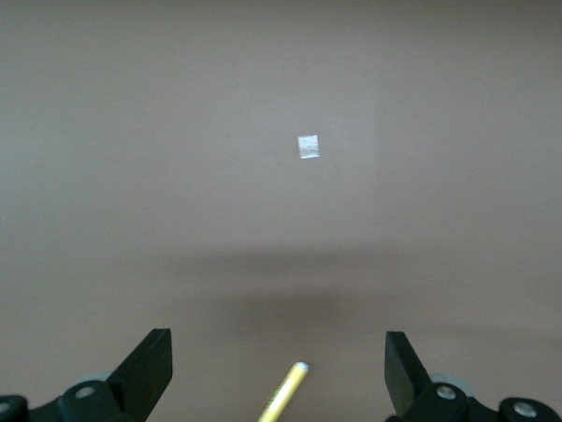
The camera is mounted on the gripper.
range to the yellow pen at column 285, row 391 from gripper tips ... 38 centimeters.
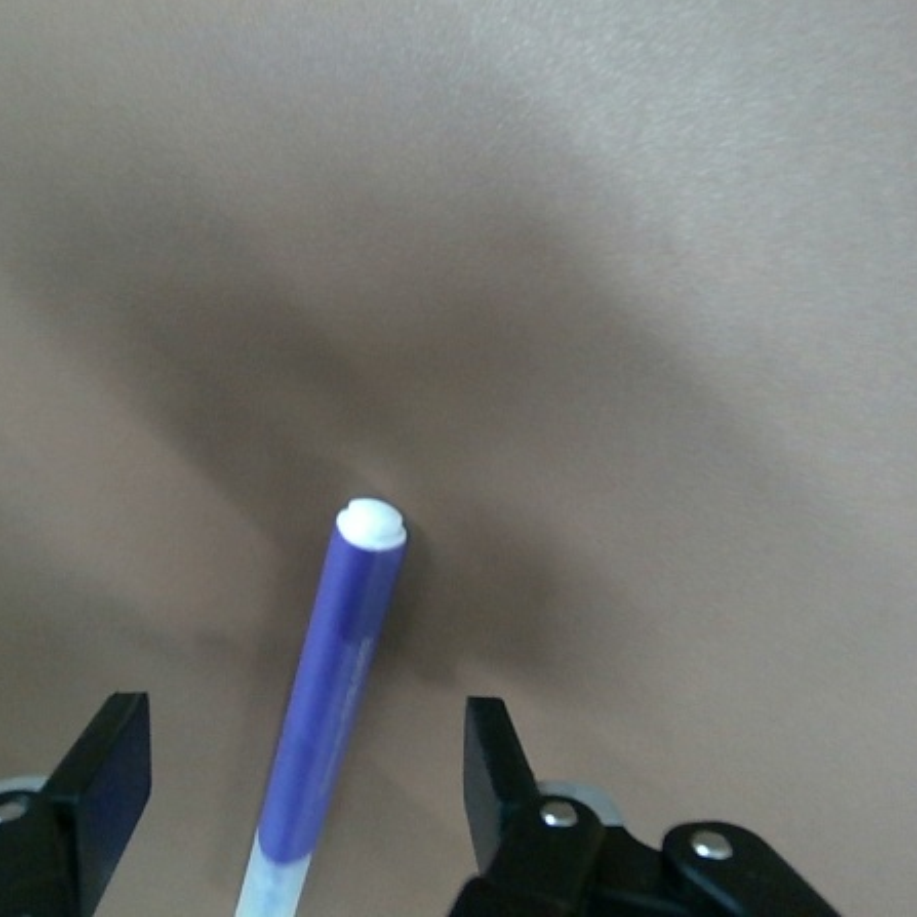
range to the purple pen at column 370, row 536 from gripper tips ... 4 centimeters.
